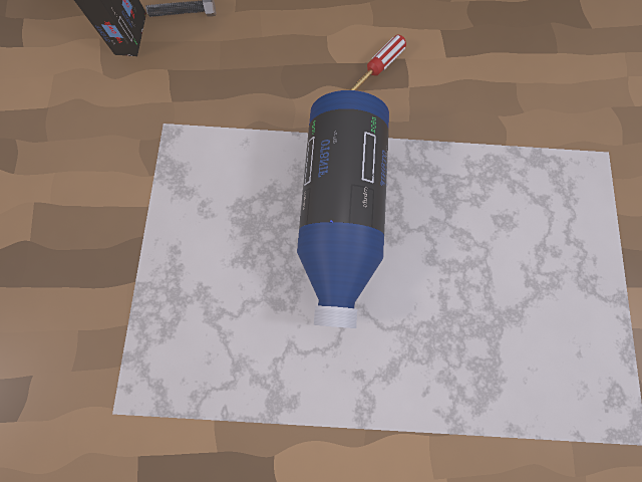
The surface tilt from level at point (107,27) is 90 degrees.
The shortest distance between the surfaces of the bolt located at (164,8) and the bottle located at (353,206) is 15.2 cm.
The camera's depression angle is 77 degrees.
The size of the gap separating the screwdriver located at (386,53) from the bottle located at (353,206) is 1.2 cm.
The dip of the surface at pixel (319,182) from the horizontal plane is 38 degrees.
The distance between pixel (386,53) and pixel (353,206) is 17.2 cm.
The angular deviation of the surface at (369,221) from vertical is 57 degrees.
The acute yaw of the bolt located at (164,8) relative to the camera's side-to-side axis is 7 degrees.
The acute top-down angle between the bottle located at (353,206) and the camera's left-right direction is 85 degrees.
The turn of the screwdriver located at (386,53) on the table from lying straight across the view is 49 degrees.
